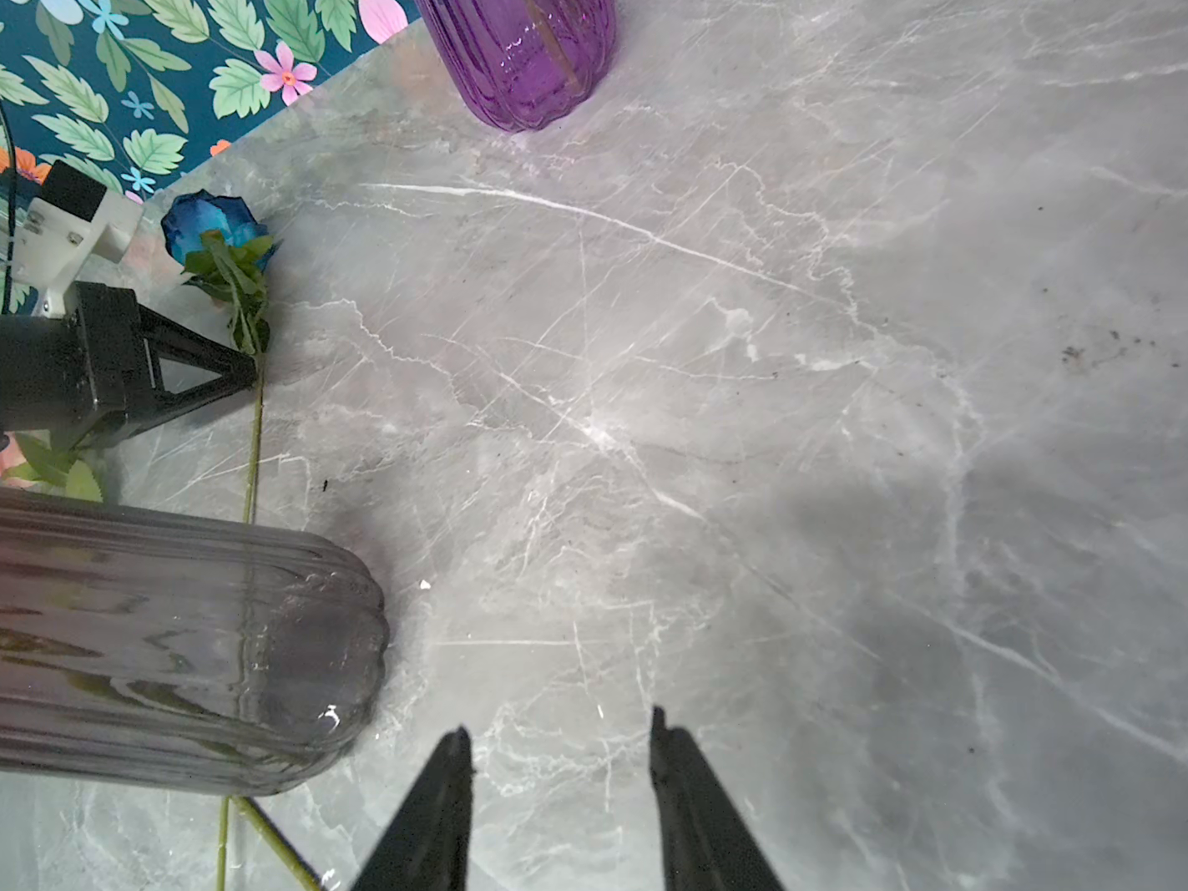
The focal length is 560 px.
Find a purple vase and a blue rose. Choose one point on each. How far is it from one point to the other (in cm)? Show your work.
Purple vase: at (519, 12), depth ≈ 30.9 cm
Blue rose: at (202, 211), depth ≈ 40.4 cm
Offset in the image plane ≈ 24.4 cm
Depth offset = 40.4 - 30.9 = 9.5 cm
Total distance = √(offset in the image plane² + depth offset²) = √(24.4² + 9.5²) = 26.2 cm
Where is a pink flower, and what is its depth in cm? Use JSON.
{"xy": [285, 75], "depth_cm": 57.4}
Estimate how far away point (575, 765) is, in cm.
20.0
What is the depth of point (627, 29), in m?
0.35
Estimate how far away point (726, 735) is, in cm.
18.2
